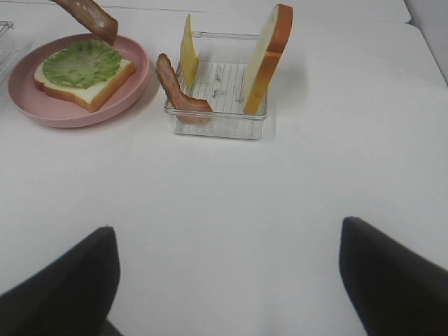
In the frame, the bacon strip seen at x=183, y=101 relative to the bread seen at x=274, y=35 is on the left.
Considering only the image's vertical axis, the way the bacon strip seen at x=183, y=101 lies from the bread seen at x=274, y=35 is down.
